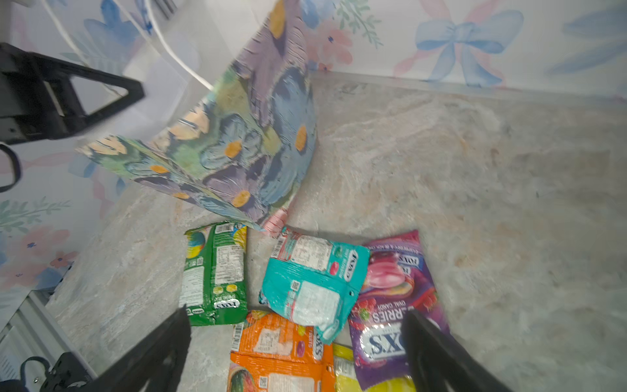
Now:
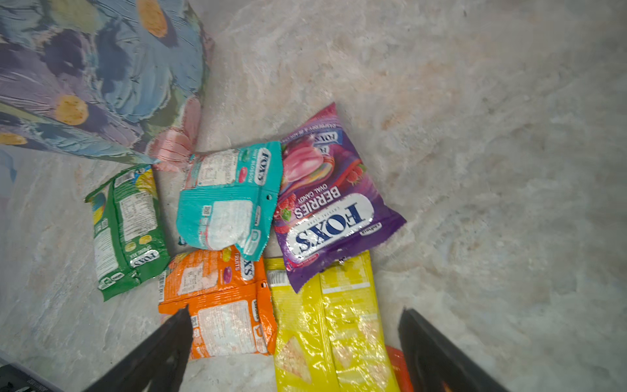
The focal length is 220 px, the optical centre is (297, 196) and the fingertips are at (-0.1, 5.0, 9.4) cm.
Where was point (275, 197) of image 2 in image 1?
[356, 294]
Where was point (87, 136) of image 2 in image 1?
[235, 210]
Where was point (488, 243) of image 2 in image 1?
out of view
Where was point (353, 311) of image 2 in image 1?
out of view
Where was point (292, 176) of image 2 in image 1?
[374, 282]
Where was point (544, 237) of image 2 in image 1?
out of view
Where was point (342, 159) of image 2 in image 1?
[420, 284]
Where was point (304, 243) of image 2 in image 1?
[376, 346]
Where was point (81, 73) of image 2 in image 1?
[257, 178]
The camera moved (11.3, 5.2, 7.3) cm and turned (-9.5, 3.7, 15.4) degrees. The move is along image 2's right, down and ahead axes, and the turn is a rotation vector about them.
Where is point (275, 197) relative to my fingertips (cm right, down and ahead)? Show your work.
In image 1: (356, 294)
Lens distortion: small
Without the rotation = (356, 294) rotated by (9.5, -3.7, -15.4) degrees = (356, 236)
Disparity in x = 356 - 275 = 81 px
Pixels from centre = 356 - 297 = 59 px
Depth = (focal length × move right - pixels from centre × move ahead) / disparity = (220 × 11.3 - 59 × 7.3) / 81 = (2486 - 430.7) / 81 = 2055.3 / 81 = 25.4 cm
Right of the camera = (x - centre x) × depth / focal length = (275 - 297) × 25.4 / 220 = -2.5 cm
Down from the camera = (y - centre y) × depth / focal length = (197 - 196) × 25.4 / 220 = 0.1 cm
From the fingertips = (right, down, depth) - fingertips = (-2.5, 0.1, 25.4) - (-0.1, 5.0, 9.4) = (-2.4, -4.9, 16.0) cm
If I closed now, would that point be between the fingertips? no
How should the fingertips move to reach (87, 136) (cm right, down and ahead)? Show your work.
In image 1: (235, 210)
Lens distortion: small
Without the rotation = (235, 210) rotated by (9.5, -3.7, -15.4) degrees = (221, 192)
Disparity in x = 221 - 87 = 134 px
Pixels from centre = 221 - 297 = -76 px
Depth = (focal length × move right - pixels from centre × move ahead) / disparity = (220 × 11.3 - (-76) × 7.3) / 134 = (2486 - (-554.8)) / 134 = 3040.8 / 134 = 22.7 cm
Right of the camera ≈ -21.6 cm
Down from the camera ≈ -5.9 cm
From the fingertips = (right, down, depth) - fingertips = (-21.6, -5.9, 22.7) - (-0.1, 5.0, 9.4) = (-21.5, -10.9, 13.3) cm
If I closed now, would that point be between the fingertips? no
